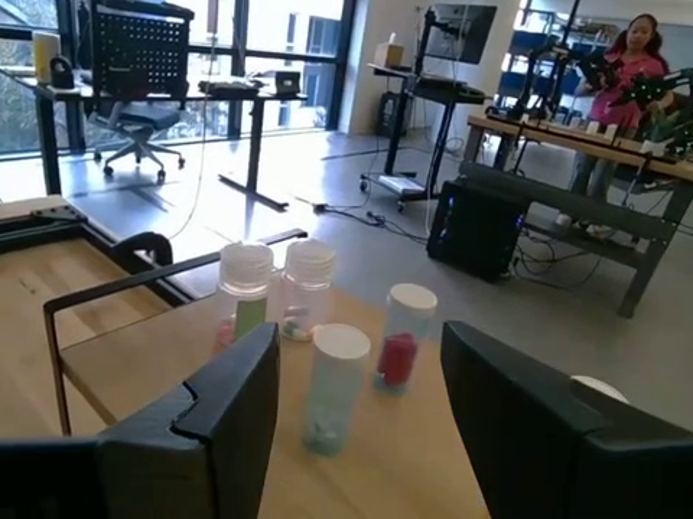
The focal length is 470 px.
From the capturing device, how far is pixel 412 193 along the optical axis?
3583 mm

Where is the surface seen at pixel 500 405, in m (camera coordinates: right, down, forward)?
(0.026, 0.025, 0.081)

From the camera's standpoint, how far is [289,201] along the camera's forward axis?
11.306 ft

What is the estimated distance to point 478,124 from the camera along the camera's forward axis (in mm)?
2976

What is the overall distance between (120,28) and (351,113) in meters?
3.644

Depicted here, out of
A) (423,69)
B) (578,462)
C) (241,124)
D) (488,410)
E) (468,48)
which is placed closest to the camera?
(578,462)

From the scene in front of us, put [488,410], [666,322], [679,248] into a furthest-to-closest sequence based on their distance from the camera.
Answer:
[679,248] > [666,322] > [488,410]

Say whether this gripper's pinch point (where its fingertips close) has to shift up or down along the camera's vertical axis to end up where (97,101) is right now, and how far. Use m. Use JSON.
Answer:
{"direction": "up", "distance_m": 0.729}

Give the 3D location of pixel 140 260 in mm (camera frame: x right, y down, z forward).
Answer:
(-283, 1, 630)

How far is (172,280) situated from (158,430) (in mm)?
573

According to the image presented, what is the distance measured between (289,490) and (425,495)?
63 millimetres

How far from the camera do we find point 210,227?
9.274ft

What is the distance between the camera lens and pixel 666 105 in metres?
2.729

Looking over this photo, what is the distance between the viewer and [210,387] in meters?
0.071

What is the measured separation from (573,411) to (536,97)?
384.7cm

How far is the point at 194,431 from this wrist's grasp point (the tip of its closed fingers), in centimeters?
5.7

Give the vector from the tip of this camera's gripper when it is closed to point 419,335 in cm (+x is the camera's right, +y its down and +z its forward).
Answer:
(3.5, 2.4, 15.2)

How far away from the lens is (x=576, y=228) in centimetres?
295.6

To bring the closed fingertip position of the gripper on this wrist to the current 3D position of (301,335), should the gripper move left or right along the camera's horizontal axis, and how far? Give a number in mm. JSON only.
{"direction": "left", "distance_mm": 36}

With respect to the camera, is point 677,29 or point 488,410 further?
point 677,29

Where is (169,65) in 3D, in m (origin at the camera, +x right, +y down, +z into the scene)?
(-0.858, -0.941, 2.217)

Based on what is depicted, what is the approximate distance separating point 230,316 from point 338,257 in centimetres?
246.5

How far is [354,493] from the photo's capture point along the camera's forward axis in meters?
0.213

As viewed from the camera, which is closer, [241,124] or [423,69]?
[423,69]

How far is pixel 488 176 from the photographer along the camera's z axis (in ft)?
9.303

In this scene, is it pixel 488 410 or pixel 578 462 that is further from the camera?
pixel 488 410

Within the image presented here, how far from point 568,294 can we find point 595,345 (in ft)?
1.707
